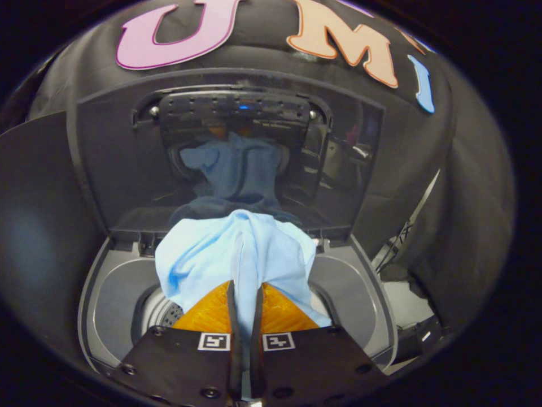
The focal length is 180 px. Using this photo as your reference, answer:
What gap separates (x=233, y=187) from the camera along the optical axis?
203mm

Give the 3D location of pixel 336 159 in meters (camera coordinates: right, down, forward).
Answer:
(0.077, -0.059, 0.203)

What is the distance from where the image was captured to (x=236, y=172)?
0.631ft

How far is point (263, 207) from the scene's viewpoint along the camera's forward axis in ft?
0.744

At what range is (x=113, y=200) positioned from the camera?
0.174m

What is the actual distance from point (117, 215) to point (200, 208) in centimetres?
12.4

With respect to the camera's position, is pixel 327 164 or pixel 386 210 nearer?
pixel 327 164

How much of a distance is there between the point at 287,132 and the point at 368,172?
127 mm

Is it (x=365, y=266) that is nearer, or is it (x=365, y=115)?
(x=365, y=115)

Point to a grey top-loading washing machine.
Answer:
[116, 294]

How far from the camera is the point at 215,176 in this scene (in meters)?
0.191

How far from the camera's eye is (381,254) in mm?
1032

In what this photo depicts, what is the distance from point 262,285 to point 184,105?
0.187 m

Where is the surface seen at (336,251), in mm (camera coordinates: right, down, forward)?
(96, 78, 246)

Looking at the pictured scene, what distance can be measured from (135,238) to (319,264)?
0.257m

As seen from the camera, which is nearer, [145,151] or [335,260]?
[145,151]

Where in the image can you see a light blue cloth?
[234, 251]

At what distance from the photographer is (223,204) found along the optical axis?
21.3 centimetres

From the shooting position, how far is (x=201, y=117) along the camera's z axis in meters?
0.148
